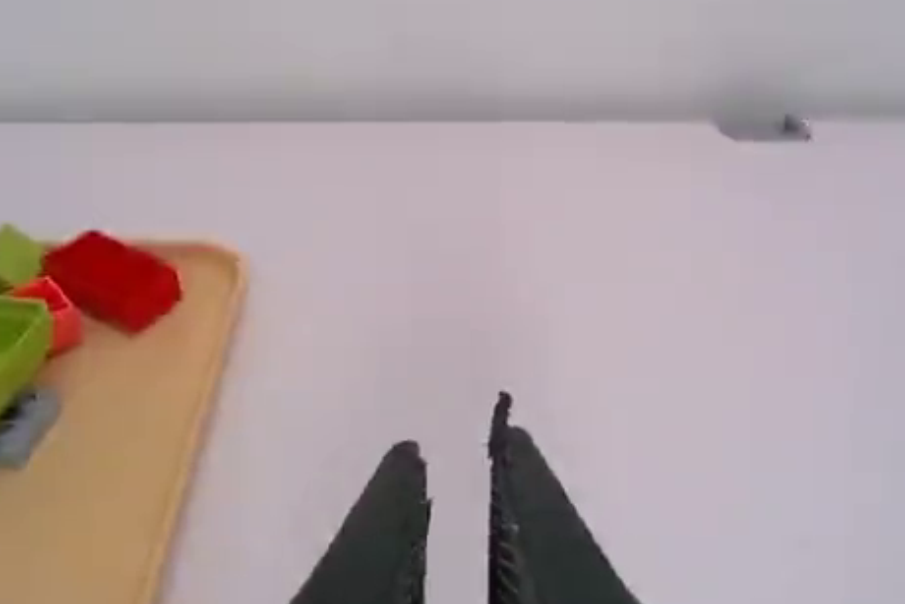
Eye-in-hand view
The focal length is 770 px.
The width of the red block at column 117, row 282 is 0.038 meters.
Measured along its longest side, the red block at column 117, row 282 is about 0.068 meters.
